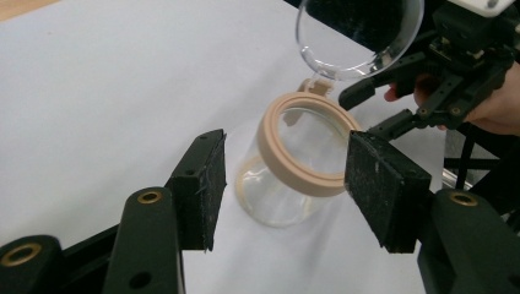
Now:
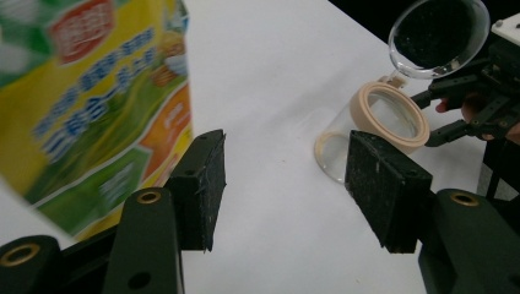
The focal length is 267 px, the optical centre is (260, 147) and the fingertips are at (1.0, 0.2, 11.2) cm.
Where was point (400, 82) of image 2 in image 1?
[325, 87]
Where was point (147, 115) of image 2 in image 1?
out of view
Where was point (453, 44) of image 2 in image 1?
[382, 29]
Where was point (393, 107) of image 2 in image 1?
[321, 119]
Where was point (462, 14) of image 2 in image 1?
out of view
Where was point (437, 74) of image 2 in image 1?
[364, 73]
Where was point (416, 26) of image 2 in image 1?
[330, 8]
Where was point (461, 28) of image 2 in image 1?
[390, 6]
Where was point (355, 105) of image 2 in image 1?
[261, 131]
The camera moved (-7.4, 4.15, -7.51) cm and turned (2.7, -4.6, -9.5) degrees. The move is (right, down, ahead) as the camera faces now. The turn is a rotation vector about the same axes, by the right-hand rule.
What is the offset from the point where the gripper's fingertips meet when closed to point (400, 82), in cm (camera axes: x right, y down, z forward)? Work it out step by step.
Match in image 1: (325, 87)
Lens distortion: small
With the camera's turn undone = (325, 87) rotated by (-2.7, 4.6, 9.5) degrees = (356, 112)
Parallax in x = 356 - 400 = -44 px
Pixels from centre = 356 - 260 = 96 px
Depth = (focal length · move right - pixels from centre · move ahead) / parallax = (267 · (-7.4) - 96 · (-7.51)) / (-44) = (-1975.8 - (-720.96)) / (-44) = -1254.84 / (-44) = 28.5 cm
Right of the camera = (x - centre x) · depth / focal length = (400 - 260) · 28.5 / 267 = 14.9 cm
Down from the camera = (y - centre y) · depth / focal length = (82 - 147) · 28.5 / 267 = -6.9 cm
Offset = (right, down, depth) - fingertips = (14.9, -6.9, 28.5) - (1.0, 0.2, 11.2) = (13.9, -7.1, 17.3) cm
Between the fingers? no
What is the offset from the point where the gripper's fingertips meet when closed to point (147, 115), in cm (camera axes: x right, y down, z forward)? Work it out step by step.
Match in image 1: out of view, so can't triangulate
Depth by eye ≈ 15.5 cm
Right of the camera = (x - centre x) · depth / focal length = (147 - 260) · 15.5 / 267 = -6.6 cm
Down from the camera = (y - centre y) · depth / focal length = (115 - 147) · 15.5 / 267 = -1.9 cm
Offset = (right, down, depth) - fingertips = (-6.6, -1.9, 15.5) - (1.0, 0.2, 11.2) = (-7.6, -2.1, 4.3) cm
Between the fingers? no
